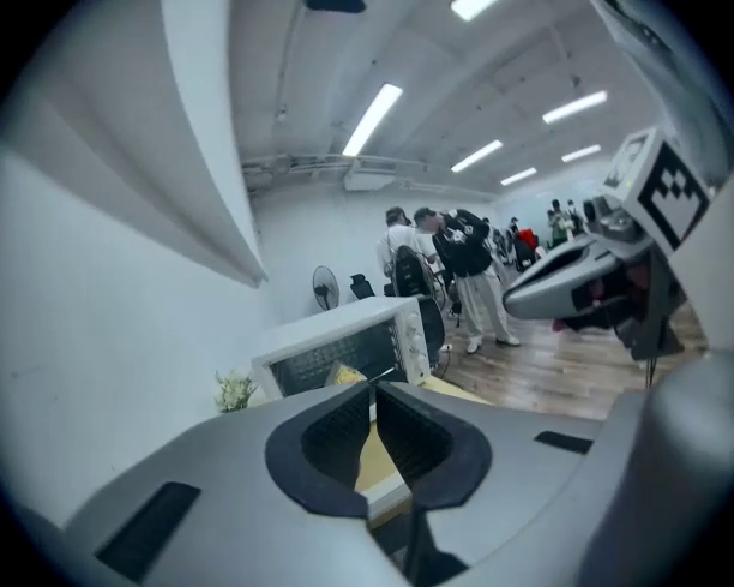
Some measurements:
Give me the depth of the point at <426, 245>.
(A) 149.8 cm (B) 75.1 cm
A
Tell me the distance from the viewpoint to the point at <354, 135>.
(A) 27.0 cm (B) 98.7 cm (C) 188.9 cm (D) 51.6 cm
C
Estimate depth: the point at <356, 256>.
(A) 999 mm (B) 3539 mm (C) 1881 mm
B
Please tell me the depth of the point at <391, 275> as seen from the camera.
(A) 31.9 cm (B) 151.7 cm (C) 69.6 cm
B
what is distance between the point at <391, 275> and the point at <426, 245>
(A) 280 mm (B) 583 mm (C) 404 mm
C
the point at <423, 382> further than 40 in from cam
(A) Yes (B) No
B
